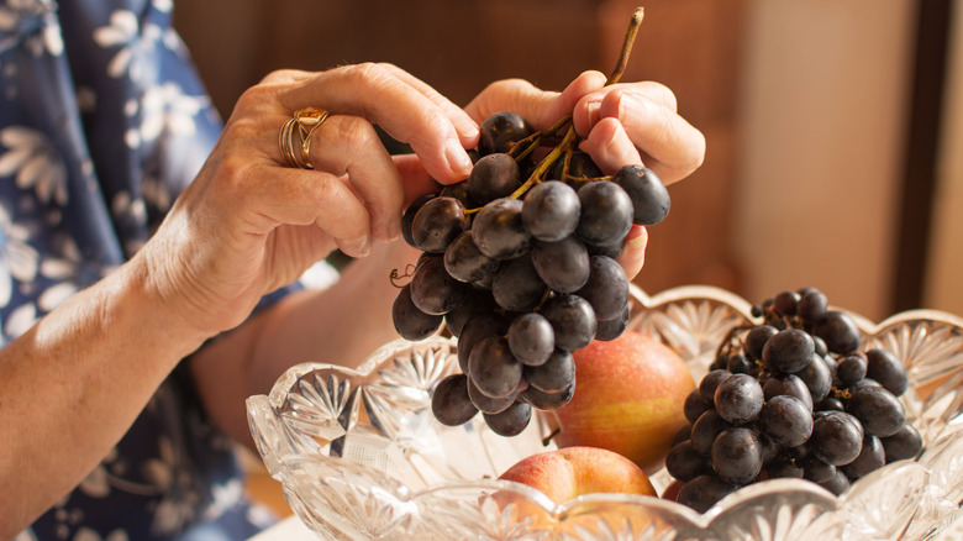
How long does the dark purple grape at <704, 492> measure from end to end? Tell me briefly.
It's about 0.9 inches long.
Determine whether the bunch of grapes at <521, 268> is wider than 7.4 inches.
No.
